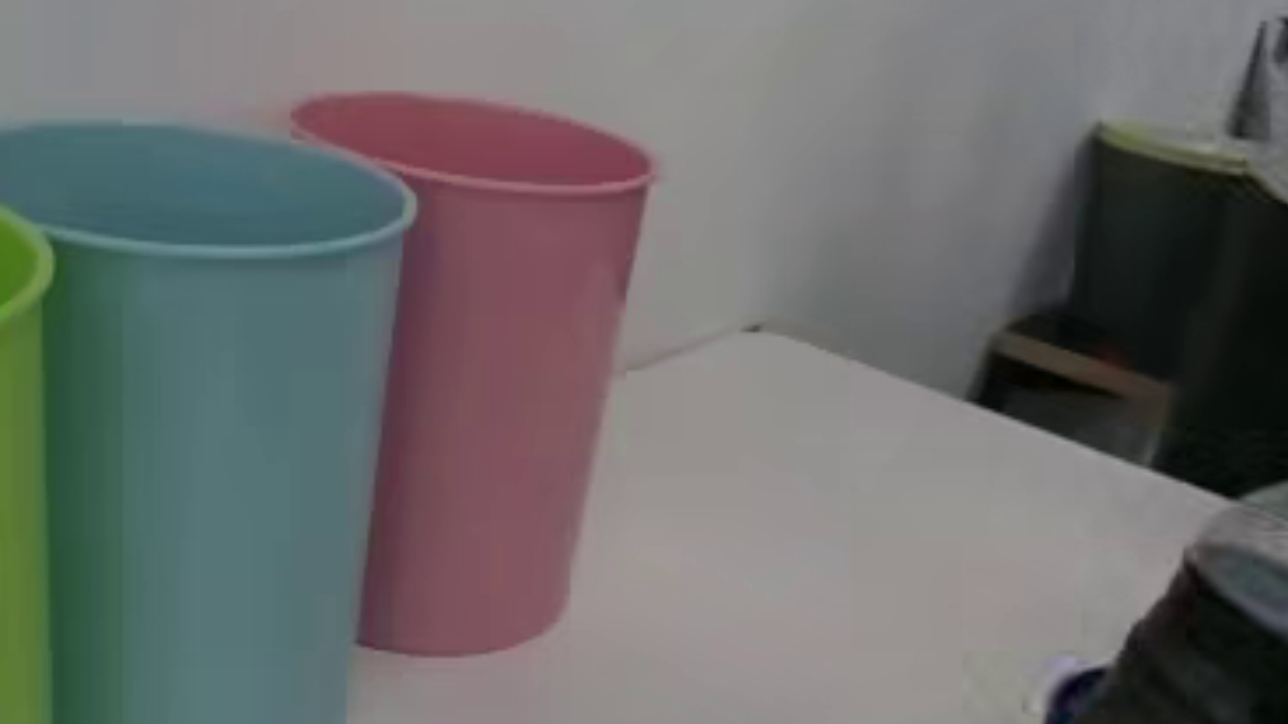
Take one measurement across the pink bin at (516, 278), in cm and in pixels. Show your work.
Physical span: about 24.8 cm
Opposite edges: (474, 103), (474, 652)
Span in pixels = 652 - 103 = 549 px
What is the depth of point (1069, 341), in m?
1.45
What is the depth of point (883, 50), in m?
1.02
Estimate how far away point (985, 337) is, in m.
1.41
